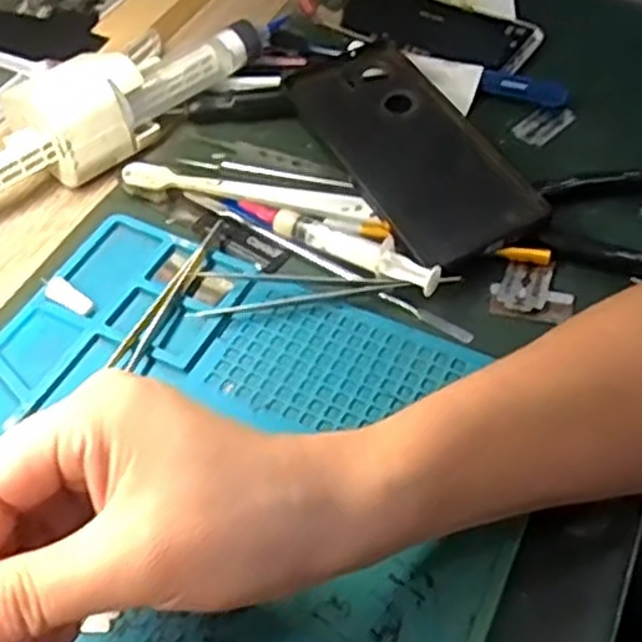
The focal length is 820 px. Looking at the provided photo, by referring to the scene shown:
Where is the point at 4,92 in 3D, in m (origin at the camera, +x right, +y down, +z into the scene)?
(-0.177, -0.128, 0.455)

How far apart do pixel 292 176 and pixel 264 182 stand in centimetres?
1.7

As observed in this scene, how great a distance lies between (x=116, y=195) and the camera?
0.443 metres

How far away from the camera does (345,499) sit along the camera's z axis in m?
0.240

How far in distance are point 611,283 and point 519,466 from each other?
0.531 ft

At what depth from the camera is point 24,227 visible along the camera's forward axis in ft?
1.425

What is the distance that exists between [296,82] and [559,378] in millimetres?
260

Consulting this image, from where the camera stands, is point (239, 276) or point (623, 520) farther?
point (239, 276)

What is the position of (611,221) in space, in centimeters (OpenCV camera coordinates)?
(15.0, -5.2, 42.2)

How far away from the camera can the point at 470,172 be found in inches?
16.86

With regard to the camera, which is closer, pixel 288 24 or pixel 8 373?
pixel 8 373

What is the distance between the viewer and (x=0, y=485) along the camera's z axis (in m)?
0.232

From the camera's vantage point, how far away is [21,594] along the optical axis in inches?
8.71

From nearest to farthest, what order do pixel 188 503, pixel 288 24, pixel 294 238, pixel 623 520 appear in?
pixel 188 503, pixel 623 520, pixel 294 238, pixel 288 24

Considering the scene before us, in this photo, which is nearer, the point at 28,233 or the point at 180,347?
the point at 180,347

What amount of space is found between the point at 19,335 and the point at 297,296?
13.0 cm

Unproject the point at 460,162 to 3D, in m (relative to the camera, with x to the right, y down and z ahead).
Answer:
(0.074, -0.084, 0.433)

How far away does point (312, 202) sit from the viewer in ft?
1.394

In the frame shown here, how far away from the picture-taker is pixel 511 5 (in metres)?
0.552

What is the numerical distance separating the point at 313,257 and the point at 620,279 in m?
0.152

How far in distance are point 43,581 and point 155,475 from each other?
0.040 metres

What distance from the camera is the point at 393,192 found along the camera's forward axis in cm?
43.2

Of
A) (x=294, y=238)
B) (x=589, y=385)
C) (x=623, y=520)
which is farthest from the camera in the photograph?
(x=294, y=238)
